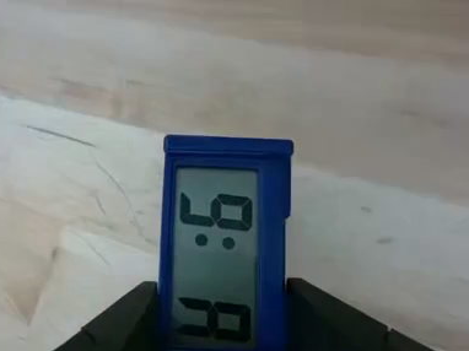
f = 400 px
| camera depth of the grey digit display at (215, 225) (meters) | 0.098 |
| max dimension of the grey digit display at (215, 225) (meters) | 0.043 |
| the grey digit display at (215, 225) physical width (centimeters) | 2.0 |
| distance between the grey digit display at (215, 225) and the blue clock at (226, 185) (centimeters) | 1.0 |
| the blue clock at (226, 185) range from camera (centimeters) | 9.9 |
